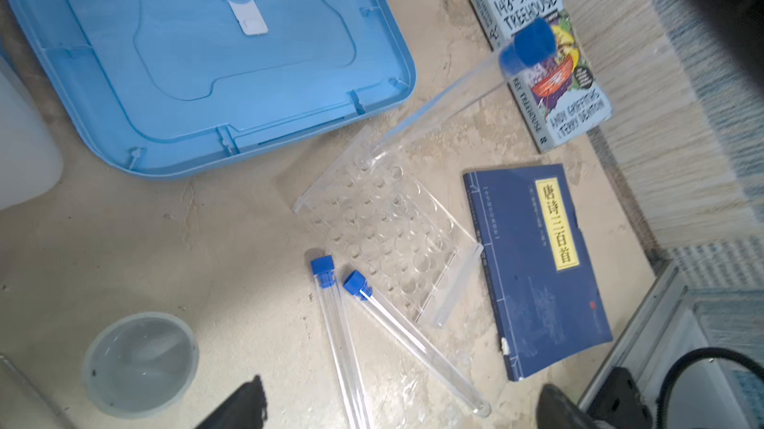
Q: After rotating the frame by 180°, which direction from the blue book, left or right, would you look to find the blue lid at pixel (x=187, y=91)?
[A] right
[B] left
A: [A] right
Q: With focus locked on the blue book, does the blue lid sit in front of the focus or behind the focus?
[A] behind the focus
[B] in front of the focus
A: [B] in front of the focus
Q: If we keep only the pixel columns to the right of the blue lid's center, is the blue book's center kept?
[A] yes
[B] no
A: [A] yes
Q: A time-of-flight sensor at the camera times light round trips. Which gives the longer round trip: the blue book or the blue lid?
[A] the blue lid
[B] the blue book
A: [B] the blue book
